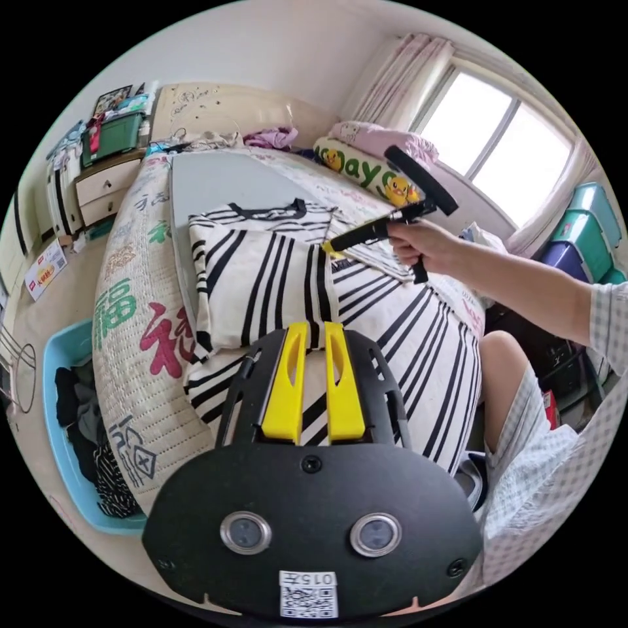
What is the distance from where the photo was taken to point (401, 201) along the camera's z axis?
1102 millimetres

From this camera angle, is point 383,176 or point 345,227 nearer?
point 345,227

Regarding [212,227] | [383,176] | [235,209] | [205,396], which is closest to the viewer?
[205,396]

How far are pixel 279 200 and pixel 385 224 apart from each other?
0.36m

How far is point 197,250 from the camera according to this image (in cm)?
22.7

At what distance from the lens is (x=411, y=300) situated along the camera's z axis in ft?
1.23

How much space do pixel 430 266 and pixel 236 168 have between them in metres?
0.83

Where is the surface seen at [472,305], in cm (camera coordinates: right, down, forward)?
(67.6, -6.0, 62.0)

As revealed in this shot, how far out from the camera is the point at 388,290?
357mm

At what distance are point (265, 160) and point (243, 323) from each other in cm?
120.3

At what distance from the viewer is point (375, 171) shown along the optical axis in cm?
102.0

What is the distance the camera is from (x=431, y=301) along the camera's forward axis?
1.380ft

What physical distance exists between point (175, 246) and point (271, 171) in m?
0.69

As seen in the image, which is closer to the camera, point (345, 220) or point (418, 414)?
point (418, 414)

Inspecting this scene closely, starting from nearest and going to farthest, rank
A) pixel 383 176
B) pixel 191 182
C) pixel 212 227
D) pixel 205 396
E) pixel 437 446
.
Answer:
pixel 205 396 → pixel 437 446 → pixel 212 227 → pixel 191 182 → pixel 383 176

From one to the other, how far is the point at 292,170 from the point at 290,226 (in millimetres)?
794

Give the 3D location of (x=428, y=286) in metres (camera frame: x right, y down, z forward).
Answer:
(0.335, -0.098, 0.481)

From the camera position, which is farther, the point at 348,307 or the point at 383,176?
the point at 383,176

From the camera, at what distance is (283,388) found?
77mm

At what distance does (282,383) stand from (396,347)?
9.37 inches

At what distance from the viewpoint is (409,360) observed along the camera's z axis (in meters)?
0.26

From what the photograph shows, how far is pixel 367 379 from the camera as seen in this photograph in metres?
0.08

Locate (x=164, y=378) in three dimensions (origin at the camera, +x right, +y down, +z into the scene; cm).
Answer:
(-16.4, 6.3, 15.2)
